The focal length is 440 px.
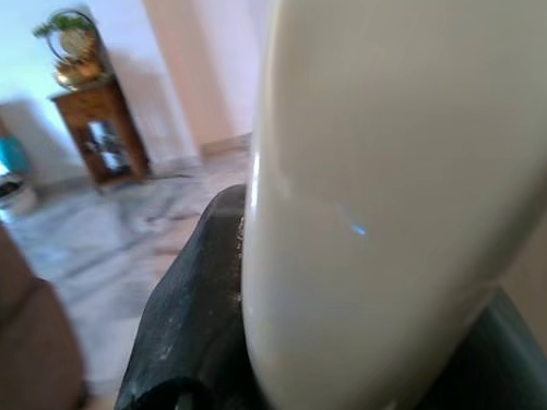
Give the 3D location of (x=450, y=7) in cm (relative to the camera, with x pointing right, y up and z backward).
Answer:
(2.1, 2.3, -5.2)

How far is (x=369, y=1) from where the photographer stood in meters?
0.06

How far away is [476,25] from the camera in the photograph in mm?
52

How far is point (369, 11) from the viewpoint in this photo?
0.06 meters

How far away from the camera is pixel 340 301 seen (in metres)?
0.07

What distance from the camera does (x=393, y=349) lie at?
2.62 inches

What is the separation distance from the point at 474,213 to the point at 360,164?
0.01 m

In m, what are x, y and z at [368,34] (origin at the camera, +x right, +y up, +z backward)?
(0.012, 0.021, -0.055)

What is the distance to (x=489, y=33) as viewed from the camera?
5.2 cm

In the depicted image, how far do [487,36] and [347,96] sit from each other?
0.02 m

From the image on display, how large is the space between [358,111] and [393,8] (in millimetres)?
13

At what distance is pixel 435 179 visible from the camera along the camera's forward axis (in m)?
0.06

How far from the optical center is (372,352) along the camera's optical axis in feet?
0.22

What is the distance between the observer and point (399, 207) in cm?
5.8

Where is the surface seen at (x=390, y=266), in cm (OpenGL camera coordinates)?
(1.6, -0.8, -6.1)

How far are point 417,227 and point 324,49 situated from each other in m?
0.03
